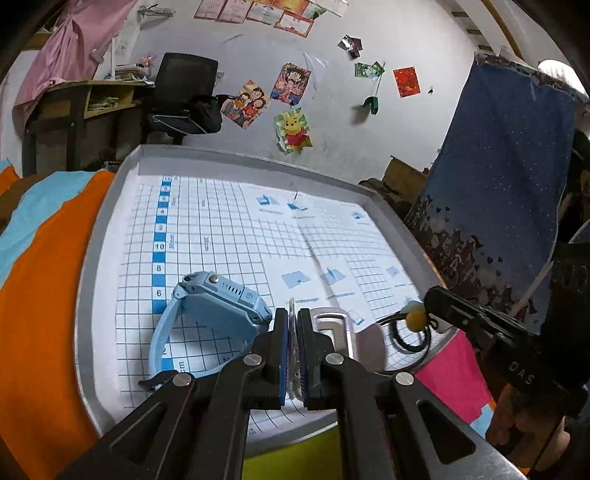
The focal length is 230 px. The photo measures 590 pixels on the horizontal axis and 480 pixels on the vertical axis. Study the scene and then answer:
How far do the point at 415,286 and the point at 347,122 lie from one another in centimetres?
206.8

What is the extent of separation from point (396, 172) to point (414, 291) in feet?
4.537

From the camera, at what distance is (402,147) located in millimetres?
2116

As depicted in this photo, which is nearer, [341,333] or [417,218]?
[341,333]

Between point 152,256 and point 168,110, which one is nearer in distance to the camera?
point 152,256

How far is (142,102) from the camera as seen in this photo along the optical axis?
0.954 m

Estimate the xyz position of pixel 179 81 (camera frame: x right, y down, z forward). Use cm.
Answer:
(-77.3, -121.1, 106.0)

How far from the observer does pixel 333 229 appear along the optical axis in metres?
0.269

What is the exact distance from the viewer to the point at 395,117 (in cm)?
186.6

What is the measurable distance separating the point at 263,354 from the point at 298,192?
24.4cm

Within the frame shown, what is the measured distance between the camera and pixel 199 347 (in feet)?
0.395

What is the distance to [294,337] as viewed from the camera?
104 millimetres

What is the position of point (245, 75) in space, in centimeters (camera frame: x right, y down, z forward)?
(-37.2, -144.8, 135.6)

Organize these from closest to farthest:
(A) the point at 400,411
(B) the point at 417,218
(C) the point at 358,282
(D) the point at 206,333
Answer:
(A) the point at 400,411 < (D) the point at 206,333 < (C) the point at 358,282 < (B) the point at 417,218

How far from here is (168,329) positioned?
101 mm

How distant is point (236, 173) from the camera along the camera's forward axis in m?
0.243

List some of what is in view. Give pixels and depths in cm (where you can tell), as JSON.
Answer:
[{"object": "tray", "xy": [89, 295]}, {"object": "yellow bead", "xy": [417, 316], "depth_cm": 15.8}, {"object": "thin silvery ring", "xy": [292, 314]}]

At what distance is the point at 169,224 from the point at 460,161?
3.886ft
